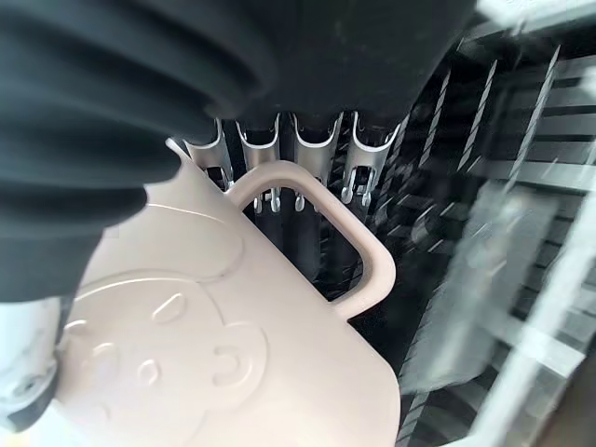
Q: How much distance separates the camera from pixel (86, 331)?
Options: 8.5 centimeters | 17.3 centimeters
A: 8.5 centimeters
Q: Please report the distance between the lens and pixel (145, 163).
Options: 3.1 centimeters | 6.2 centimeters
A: 6.2 centimeters
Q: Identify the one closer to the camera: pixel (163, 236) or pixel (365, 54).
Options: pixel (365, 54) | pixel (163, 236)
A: pixel (365, 54)
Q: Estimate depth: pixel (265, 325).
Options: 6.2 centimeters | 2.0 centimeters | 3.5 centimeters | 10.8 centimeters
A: 10.8 centimeters
